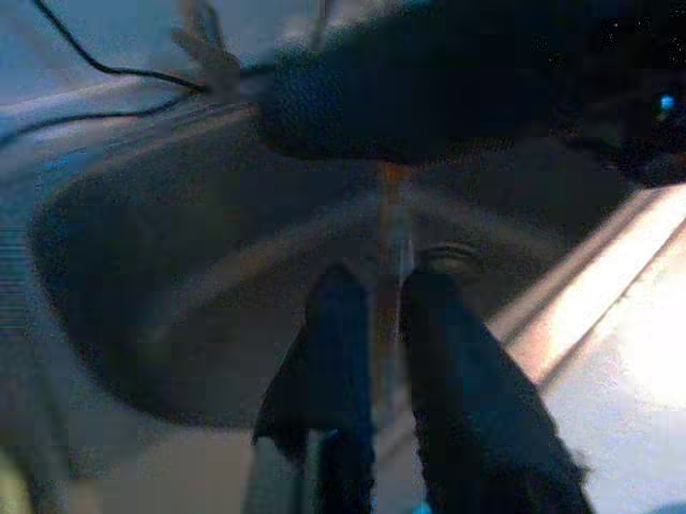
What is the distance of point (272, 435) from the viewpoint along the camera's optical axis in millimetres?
60

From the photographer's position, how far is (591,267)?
203 mm

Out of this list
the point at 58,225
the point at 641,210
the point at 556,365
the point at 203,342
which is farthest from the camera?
the point at 203,342

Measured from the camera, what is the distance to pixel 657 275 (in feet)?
0.64

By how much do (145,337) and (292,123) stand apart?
0.38 m

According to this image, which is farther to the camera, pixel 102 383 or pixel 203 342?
pixel 203 342

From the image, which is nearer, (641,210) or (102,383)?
(102,383)

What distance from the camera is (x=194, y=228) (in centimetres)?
44.6

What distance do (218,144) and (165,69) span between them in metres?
0.10

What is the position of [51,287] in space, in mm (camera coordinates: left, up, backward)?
(173, -16, -254)

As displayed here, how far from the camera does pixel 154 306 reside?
0.41 metres

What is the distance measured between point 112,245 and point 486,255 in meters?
0.40

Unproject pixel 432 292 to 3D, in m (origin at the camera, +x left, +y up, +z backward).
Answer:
(-0.017, -0.007, -0.086)

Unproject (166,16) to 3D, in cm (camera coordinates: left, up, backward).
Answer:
(18.2, 24.8, -43.8)

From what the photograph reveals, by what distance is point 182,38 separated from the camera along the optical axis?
0.40 metres

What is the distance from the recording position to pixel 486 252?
0.52 m

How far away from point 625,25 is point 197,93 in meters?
0.48

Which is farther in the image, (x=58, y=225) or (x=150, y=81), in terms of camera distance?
(x=150, y=81)

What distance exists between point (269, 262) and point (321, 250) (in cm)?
6.3

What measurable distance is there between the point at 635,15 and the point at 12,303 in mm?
286

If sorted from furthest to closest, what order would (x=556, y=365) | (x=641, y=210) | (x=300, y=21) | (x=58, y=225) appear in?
1. (x=300, y=21)
2. (x=58, y=225)
3. (x=641, y=210)
4. (x=556, y=365)

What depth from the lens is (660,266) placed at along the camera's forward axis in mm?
200

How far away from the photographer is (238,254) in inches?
19.00
